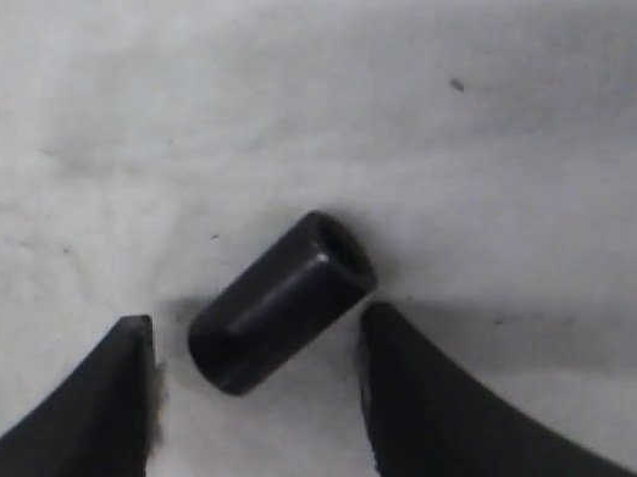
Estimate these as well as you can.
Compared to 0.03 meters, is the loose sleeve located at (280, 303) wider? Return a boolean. false
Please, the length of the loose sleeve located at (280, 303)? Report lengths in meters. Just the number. 0.04
